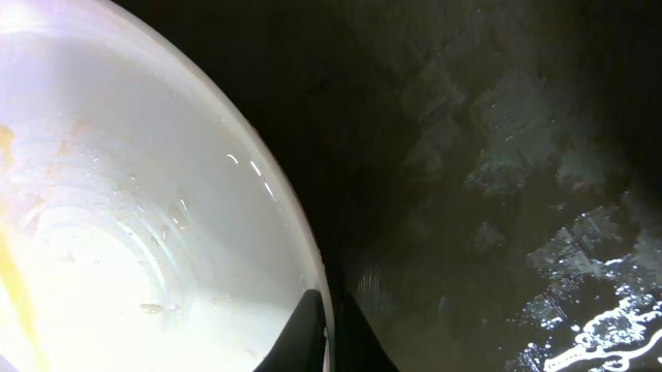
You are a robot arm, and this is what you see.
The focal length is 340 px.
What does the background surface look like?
It is dark and looks wet, with pale patches and some white foam or glare.

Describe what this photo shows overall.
A large, shiny white plate with some yellowish marks fills the left side of the view. Black gripper tips are at its rim near the bottom. The rest is a dark, wet-looking area with white foam or bright glints in the lower right.

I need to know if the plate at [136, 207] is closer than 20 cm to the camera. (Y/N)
Y

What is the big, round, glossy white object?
A plate

